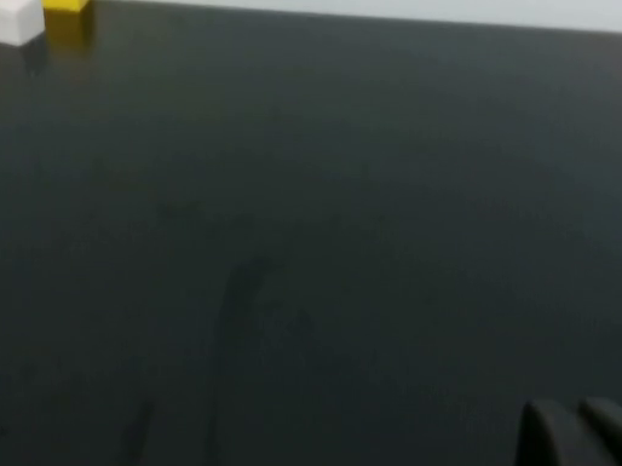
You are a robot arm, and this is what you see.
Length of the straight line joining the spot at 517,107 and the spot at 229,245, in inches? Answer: 10.0 in
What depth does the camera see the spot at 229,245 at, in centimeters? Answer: 37.2 cm
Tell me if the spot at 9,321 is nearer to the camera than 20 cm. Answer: no
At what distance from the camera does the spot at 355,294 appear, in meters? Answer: 0.351 m
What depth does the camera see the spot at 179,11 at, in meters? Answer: 0.603 m
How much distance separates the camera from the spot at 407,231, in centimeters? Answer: 39.5 cm
